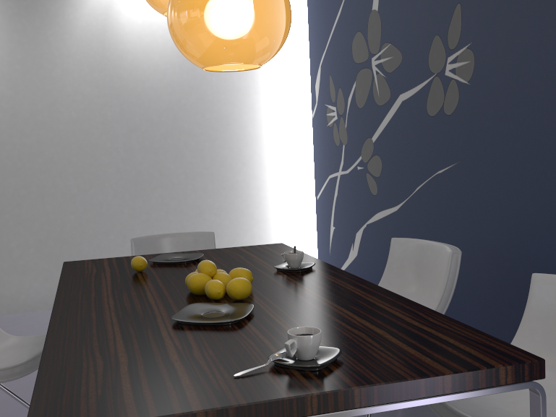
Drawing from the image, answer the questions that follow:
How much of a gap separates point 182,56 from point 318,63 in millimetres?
1204

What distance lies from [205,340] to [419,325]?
59 centimetres

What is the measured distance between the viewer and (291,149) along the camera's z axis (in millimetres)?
5953

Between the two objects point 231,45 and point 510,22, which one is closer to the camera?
point 231,45

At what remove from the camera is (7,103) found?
5.22m

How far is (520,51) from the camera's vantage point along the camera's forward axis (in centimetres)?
295

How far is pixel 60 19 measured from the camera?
5.28 metres

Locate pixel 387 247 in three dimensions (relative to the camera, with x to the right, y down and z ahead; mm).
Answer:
(745, 266, 4422)

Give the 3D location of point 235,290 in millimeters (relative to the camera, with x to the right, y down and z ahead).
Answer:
(-142, 270, 2128)

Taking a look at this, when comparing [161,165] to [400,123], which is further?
[161,165]

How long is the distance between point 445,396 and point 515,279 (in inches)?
73.3

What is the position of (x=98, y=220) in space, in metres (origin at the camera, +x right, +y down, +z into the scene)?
(-1.55, 0.10, 5.50)

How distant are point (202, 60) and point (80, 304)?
984 millimetres

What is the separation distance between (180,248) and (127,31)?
2.47 meters

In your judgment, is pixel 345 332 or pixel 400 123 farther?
pixel 400 123

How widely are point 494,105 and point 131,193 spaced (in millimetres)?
3371

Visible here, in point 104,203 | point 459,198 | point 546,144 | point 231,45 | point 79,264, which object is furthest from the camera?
point 104,203

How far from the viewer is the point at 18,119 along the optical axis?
17.2 feet

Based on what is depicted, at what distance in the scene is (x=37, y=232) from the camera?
211 inches

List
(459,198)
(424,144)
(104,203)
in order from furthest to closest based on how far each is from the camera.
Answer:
(104,203)
(424,144)
(459,198)

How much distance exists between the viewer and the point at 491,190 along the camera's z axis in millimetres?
3244

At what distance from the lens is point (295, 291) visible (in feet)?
7.45

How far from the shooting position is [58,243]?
17.8 feet
